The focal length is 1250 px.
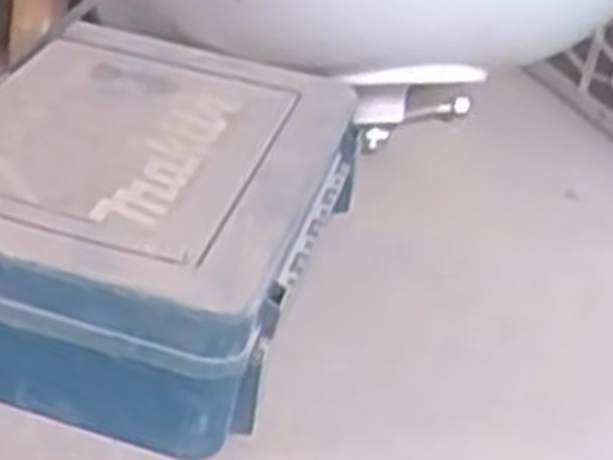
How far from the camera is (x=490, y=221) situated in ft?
4.01

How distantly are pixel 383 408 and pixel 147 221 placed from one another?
21.4cm

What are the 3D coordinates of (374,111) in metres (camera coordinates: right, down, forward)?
(0.062, -0.113, 1.226)

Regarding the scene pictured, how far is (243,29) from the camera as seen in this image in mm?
1092

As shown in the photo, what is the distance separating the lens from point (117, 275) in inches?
30.82

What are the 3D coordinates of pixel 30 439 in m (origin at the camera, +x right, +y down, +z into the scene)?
(-0.181, 0.138, 0.806)

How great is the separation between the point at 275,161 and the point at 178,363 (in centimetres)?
23.9

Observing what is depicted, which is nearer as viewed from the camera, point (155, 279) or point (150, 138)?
point (155, 279)

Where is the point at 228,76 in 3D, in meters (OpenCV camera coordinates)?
(-0.069, -0.134, 1.098)

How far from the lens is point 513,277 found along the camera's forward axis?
1127 millimetres

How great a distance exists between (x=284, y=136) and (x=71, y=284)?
292 mm

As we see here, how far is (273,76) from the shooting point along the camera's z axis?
1.11 metres

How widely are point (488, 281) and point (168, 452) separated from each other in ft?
1.30

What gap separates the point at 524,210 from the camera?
1253mm

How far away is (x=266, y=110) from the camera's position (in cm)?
106.2

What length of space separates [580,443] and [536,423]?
0.03m

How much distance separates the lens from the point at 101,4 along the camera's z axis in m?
1.16

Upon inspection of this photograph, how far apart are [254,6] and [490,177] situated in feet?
1.17

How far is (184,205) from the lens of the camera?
2.896 feet

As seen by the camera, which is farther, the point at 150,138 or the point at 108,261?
the point at 150,138
